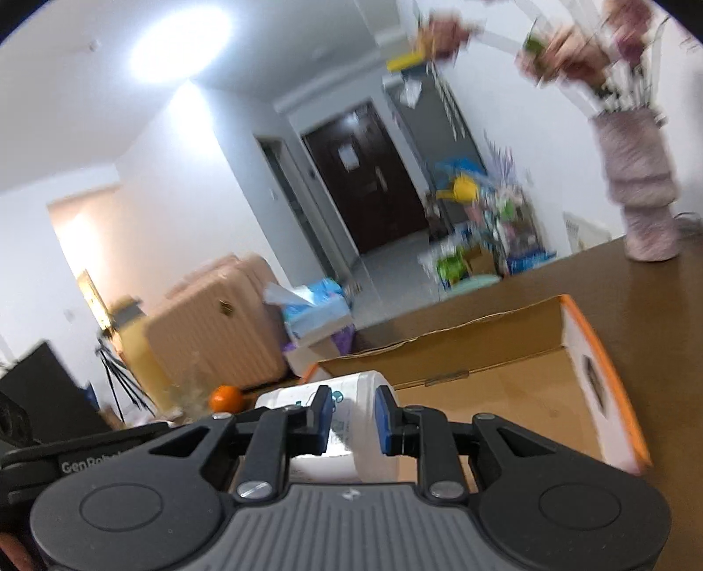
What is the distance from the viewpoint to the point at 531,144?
1201 mm

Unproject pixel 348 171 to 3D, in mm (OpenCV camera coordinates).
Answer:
(-68, -2053, 4314)

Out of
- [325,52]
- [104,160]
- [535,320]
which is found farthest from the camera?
[325,52]

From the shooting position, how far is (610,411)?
0.580 ft

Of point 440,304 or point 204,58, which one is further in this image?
point 204,58

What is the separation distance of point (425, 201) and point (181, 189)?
10.169 feet

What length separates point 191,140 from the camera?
2.374 metres

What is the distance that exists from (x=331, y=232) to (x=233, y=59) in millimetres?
2559

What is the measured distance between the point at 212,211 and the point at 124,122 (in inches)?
52.35

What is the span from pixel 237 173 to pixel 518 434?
297.9 centimetres

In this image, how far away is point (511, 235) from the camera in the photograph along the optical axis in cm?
177.4

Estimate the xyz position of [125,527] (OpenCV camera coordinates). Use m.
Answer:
(-0.039, 0.036, 0.036)

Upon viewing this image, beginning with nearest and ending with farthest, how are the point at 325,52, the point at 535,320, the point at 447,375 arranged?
the point at 535,320, the point at 447,375, the point at 325,52

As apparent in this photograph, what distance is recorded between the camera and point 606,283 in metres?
0.374

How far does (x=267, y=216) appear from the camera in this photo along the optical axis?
282.1 centimetres

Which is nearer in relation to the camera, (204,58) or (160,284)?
(204,58)

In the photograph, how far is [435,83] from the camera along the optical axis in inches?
87.63

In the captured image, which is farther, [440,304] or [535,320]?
[440,304]

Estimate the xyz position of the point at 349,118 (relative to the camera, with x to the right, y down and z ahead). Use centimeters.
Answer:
(-5.5, -276.1, 395.8)

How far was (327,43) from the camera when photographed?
2.591 m

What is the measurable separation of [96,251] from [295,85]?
3.320 m

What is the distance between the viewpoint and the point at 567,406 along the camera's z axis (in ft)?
0.832

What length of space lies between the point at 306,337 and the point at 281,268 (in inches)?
94.46
